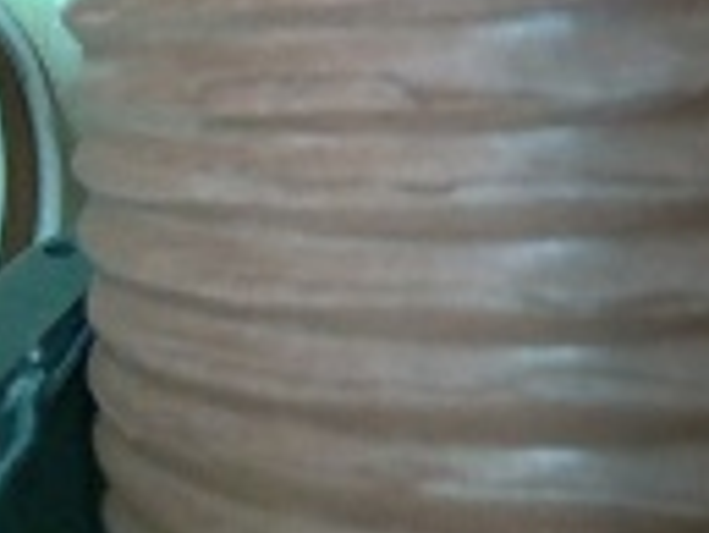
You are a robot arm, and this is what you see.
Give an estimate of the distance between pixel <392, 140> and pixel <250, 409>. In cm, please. approximately 1.6 centimeters
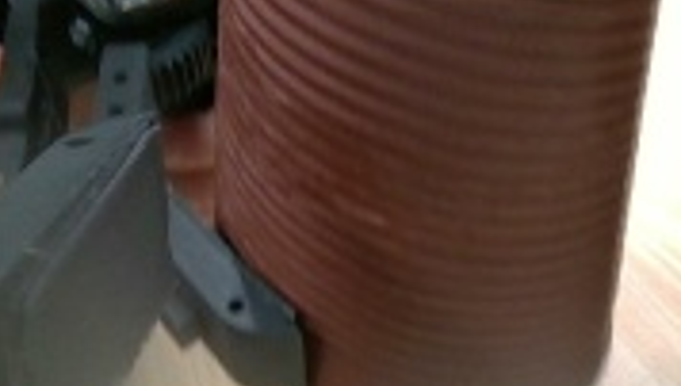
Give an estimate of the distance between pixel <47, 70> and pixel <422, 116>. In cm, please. approximately 10.7 centimeters
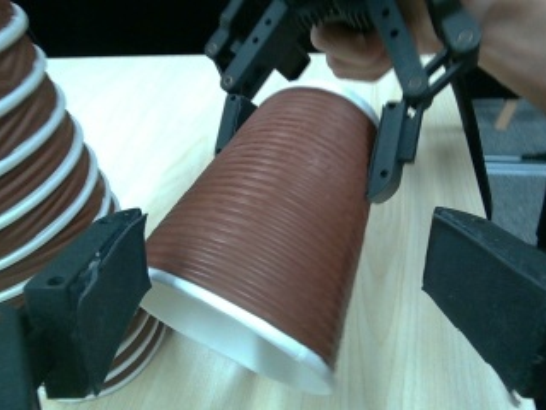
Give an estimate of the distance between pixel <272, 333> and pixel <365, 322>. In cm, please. approximately 13.5 centimeters
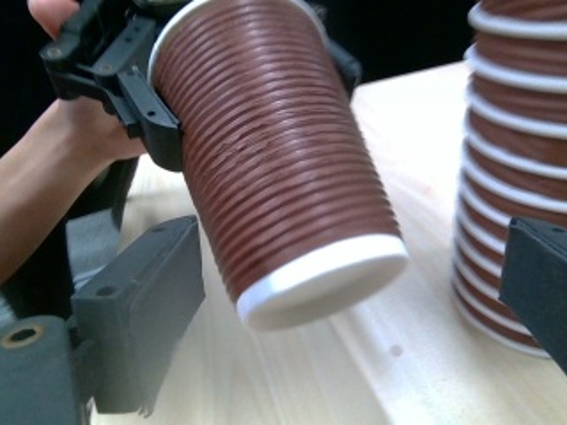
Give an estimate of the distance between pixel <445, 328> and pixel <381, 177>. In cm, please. approximately 16.5 centimeters
